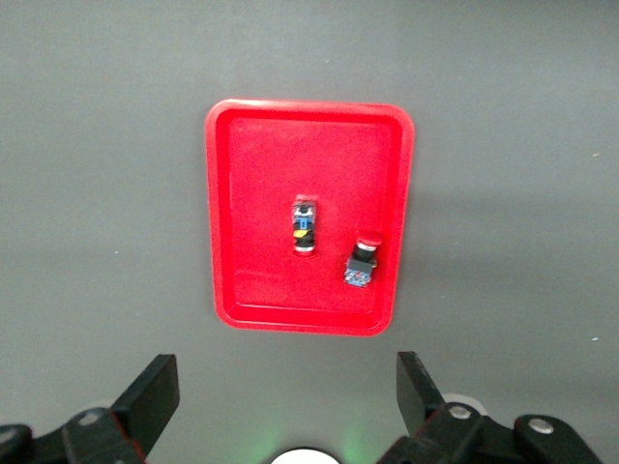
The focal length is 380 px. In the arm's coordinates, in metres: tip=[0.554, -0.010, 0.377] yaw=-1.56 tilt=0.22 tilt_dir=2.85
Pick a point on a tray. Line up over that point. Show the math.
Tray: pixel (262, 193)
Spot straight below the gripper: (323, 200)
Offset right in the picture ≈ -0.086 m
Offset up in the picture ≈ 0.009 m
Picture right, in the arm's axes = (cos(yaw), sin(yaw)) = (cos(-1.56), sin(-1.56)) = (0.011, -1.000)
Picture up, in the arm's axes = (-sin(yaw), cos(yaw)) = (1.000, 0.011)
Move = offset right × picture right + offset up × picture up = -0.086 × (0.011, -1.000) + 0.009 × (1.000, 0.011) = (0.008, 0.086) m
Goal = tip + move = (0.554, -0.010) + (0.008, 0.086) = (0.562, 0.076) m
Length of the move = √(0.008² + 0.086²) = 0.086 m
Lined up before moving (within 0.02 m)? 0.086 ≥ 0.02, so no
